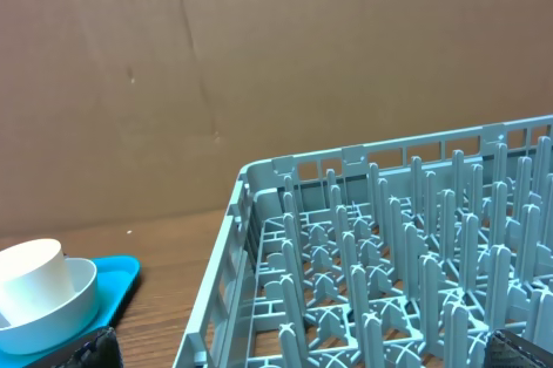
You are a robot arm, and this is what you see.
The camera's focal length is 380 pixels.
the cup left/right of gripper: left
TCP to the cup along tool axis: 21.9 cm
